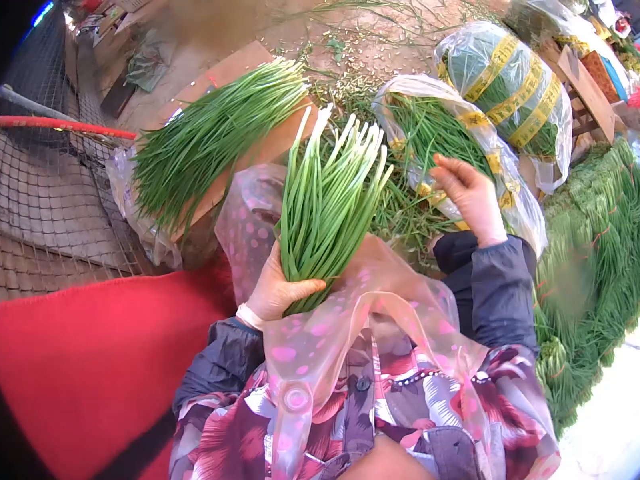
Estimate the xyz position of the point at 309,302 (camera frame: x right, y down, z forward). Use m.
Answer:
(-0.015, 0.090, 0.346)

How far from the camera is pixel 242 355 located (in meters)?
0.29

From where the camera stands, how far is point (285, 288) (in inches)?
12.33

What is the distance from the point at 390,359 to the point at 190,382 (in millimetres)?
272

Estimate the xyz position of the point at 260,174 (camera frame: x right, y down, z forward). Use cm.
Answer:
(-10.0, -10.7, 38.9)

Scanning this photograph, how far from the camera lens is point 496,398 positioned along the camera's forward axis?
5.75 inches

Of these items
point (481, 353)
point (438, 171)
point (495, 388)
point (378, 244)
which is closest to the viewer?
point (495, 388)

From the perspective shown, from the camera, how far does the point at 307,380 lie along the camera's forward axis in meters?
0.17

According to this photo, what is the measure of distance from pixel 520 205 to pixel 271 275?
2.072 ft

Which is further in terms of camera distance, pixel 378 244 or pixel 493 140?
pixel 493 140

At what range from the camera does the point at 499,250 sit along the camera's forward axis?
0.25 m

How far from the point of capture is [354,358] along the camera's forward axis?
204 millimetres

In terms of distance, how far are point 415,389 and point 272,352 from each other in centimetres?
13.2

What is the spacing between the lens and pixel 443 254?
54.4 centimetres

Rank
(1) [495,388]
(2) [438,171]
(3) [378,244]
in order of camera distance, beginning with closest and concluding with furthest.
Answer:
(1) [495,388] < (2) [438,171] < (3) [378,244]

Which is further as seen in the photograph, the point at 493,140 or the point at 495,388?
the point at 493,140

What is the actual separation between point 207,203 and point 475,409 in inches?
22.29

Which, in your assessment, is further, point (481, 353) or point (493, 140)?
point (493, 140)

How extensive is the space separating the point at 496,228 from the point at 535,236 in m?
0.35

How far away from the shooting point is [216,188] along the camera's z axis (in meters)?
0.49

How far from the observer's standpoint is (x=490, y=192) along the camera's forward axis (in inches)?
10.25

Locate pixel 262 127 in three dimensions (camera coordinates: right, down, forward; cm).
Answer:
(-12.6, -23.3, 46.8)

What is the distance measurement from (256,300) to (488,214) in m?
0.32
